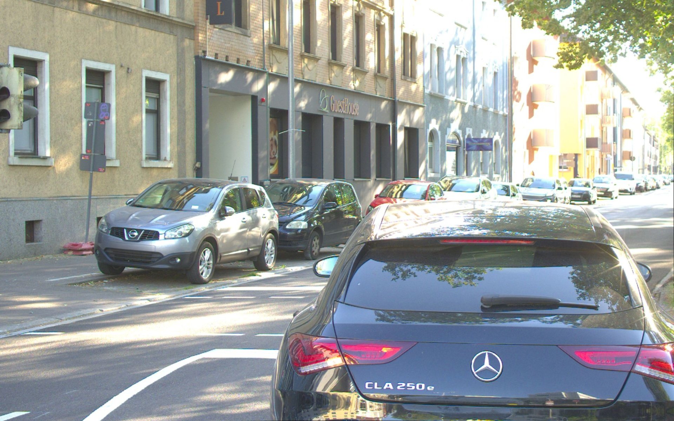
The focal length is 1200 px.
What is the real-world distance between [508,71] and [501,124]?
3.60 meters

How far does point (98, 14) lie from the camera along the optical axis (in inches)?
954

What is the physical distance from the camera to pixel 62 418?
8048mm

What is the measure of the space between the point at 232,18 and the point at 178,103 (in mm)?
2848

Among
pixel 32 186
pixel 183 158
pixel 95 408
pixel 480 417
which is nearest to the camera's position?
pixel 480 417

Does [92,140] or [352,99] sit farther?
[352,99]

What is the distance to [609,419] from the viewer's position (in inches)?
169

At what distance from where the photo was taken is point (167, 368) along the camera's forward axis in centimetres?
1024

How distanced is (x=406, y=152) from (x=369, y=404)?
40572mm

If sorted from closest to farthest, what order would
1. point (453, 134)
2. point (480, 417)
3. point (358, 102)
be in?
point (480, 417) → point (358, 102) → point (453, 134)

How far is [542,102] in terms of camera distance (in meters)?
74.2

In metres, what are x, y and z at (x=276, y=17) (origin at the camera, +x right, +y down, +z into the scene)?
(-1.60, -5.16, 33.10)

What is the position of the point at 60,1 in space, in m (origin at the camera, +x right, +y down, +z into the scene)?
(-5.23, -3.88, 22.94)

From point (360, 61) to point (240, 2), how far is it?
1145 centimetres

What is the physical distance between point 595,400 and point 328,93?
32.9 m

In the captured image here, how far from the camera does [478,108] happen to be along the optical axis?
57087mm

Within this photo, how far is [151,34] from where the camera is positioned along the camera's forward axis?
2633cm

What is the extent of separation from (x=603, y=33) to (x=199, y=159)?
987 inches

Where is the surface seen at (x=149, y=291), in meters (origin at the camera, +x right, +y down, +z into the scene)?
(-2.69, 1.23, 17.43)

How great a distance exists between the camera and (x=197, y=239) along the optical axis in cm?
1826

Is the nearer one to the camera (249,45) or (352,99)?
(249,45)

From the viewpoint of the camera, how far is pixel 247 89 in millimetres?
30773

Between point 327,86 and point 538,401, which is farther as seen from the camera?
point 327,86
